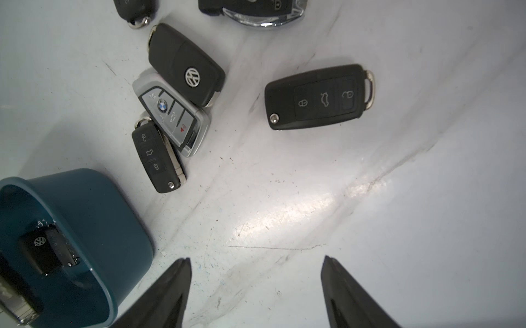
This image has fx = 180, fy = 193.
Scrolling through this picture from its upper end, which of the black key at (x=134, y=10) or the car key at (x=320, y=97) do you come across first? the black key
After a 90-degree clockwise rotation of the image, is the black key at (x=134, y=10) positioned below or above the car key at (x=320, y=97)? above
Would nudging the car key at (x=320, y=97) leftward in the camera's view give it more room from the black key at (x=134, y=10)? no
